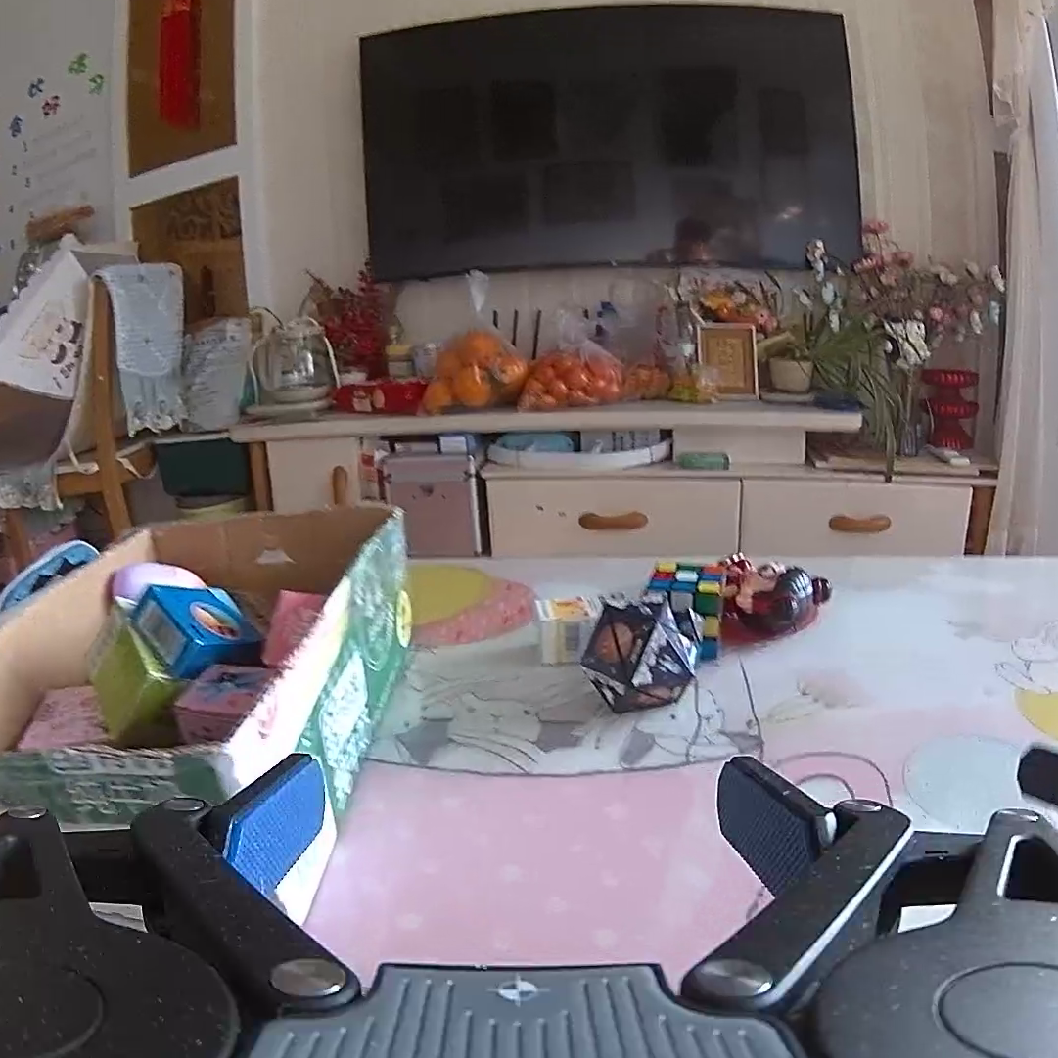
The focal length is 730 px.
Where is the cardboard box at (332,646) relative to the TV cabinet at (616,499) in the image, left or right?
Answer: left
Hey, can you tell me whether the TV cabinet at (616,499) is closer to the camera or farther from it than the dark red-black doll?
Answer: farther
Seen from the camera, does the dark geometric cube toy appear farther or closer than the TV cabinet at (616,499)?
Answer: closer
which direction in depth does the cardboard box at (332,646) travel to get to the TV cabinet at (616,499): farther from the camera or closer to it?
Answer: farther
If the cardboard box at (332,646) were picked up and set down at the dark red-black doll, which way would it have moved across the image: left or right?
Answer: right
Taking the cardboard box at (332,646) as the fixed target, in which direction, right or left, must the dark geometric cube toy travel within the frame?
Answer: left
Is the width of the dark geometric cube toy shorter than 10 cm? (yes/no)
Answer: Yes.
